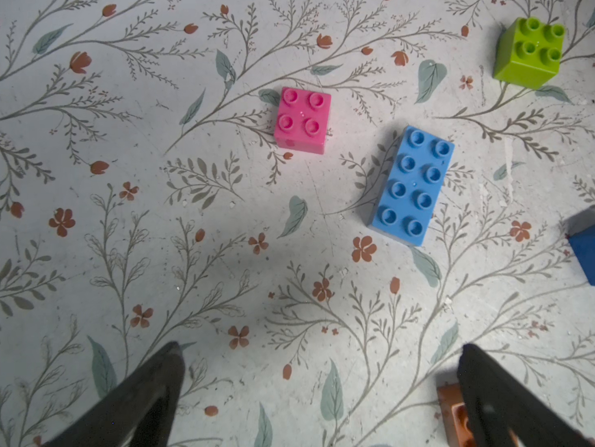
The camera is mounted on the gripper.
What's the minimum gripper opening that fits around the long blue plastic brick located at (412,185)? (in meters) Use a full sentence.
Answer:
For the long blue plastic brick located at (412,185), the width is 0.03 meters.
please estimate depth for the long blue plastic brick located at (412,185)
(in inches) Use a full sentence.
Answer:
The range from the camera to the long blue plastic brick located at (412,185) is 6 inches.
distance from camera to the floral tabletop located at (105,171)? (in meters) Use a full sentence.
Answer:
Seen from the camera, the floral tabletop located at (105,171) lies at a depth of 0.18 meters.
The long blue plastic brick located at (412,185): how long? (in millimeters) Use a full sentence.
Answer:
The longest side of the long blue plastic brick located at (412,185) is approximately 64 millimeters.
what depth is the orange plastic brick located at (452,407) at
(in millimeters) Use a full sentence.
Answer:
The depth of the orange plastic brick located at (452,407) is 150 millimeters.
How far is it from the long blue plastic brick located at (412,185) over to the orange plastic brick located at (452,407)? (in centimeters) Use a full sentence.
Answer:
A string stretched from the long blue plastic brick located at (412,185) to the orange plastic brick located at (452,407) would measure 12 centimeters.
